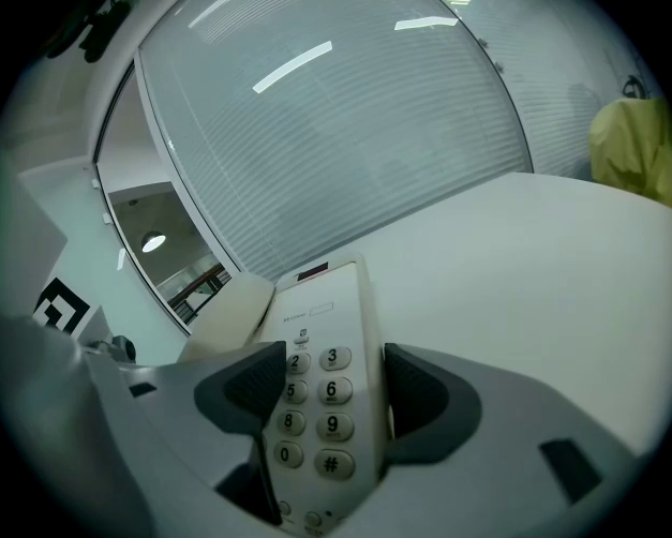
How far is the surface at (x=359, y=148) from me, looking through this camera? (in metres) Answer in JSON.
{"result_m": 0.343}

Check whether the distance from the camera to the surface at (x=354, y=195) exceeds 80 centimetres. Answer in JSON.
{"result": false}

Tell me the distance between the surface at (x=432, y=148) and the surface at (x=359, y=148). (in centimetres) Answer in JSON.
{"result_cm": 18.8}

